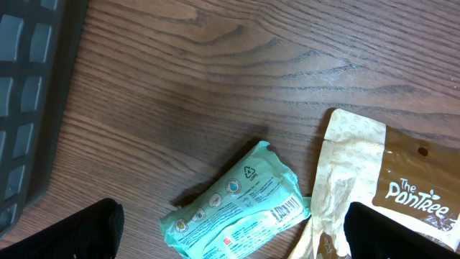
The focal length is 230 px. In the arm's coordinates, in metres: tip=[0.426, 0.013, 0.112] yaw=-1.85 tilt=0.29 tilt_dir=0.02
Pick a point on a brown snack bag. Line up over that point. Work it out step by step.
Brown snack bag: pixel (385, 170)
Going straight down, the gripper lands at: (241, 144)
Error right in the image ≈ 0.109 m
Error up in the image ≈ -0.008 m
Image right, in the arm's axes = (cos(yaw), sin(yaw)) = (cos(-1.85), sin(-1.85)) = (-0.276, -0.961)
Image up, in the arm's axes = (-sin(yaw), cos(yaw)) = (0.961, -0.276)
Move = error right * image right + error up * image up = 0.109 * (-0.276, -0.961) + (-0.008) * (0.961, -0.276) = (-0.038, -0.103) m
Goal = tip + move = (0.426, 0.013) + (-0.038, -0.103) = (0.388, -0.090) m
Distance to move = sqrt((-0.038)^2 + (-0.103)^2) = 0.110 m
Lined up before moving (within 0.02 m)? 0.110 >= 0.02, so no
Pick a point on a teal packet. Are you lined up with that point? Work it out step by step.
Teal packet: pixel (253, 204)
Going straight down, the gripper lands at: (241, 144)
Error right in the image ≈ 0.012 m
Error up in the image ≈ -0.045 m
Image right, in the arm's axes = (cos(yaw), sin(yaw)) = (cos(-1.85), sin(-1.85)) = (-0.276, -0.961)
Image up, in the arm's axes = (-sin(yaw), cos(yaw)) = (0.961, -0.276)
Move = error right * image right + error up * image up = 0.012 * (-0.276, -0.961) + (-0.045) * (0.961, -0.276) = (-0.047, 0.001) m
Goal = tip + move = (0.426, 0.013) + (-0.047, 0.001) = (0.379, 0.014) m
Distance to move = sqrt((-0.047)^2 + 0.001^2) = 0.047 m
Lined up (within 0.02 m)? 0.047 >= 0.02, so no
